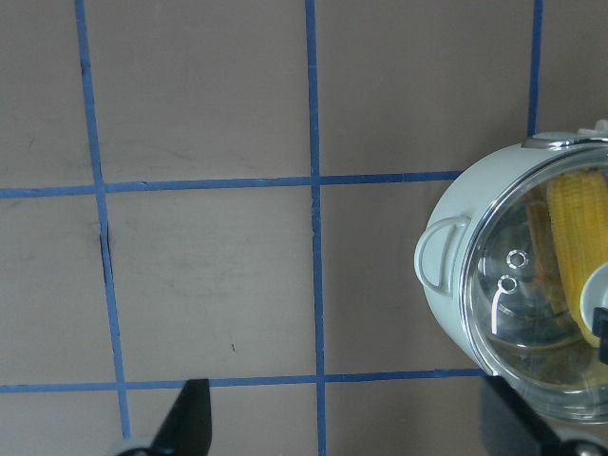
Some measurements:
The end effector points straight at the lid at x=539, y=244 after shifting 22.9 centimetres right and 1.0 centimetres up.
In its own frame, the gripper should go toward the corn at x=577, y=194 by 23.5 centimetres right and 6.4 centimetres up.
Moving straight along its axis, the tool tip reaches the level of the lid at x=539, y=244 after 29.8 centimetres.
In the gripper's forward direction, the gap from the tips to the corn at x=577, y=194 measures 24.7 centimetres.
